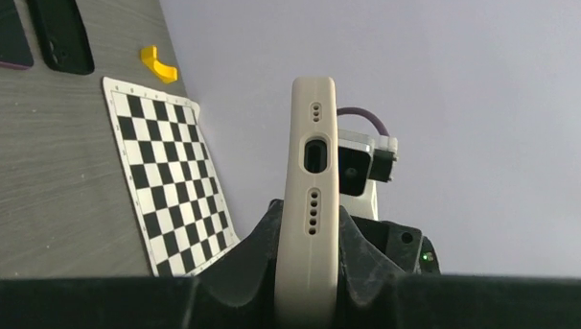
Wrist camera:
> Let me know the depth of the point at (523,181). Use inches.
About 32.0 in
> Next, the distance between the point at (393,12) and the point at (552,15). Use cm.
About 30.4 cm
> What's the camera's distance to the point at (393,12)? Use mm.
About 813 mm
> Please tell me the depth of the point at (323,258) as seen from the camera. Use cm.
About 8.8 cm
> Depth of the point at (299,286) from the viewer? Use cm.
About 8.5 cm
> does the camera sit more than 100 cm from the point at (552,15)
No
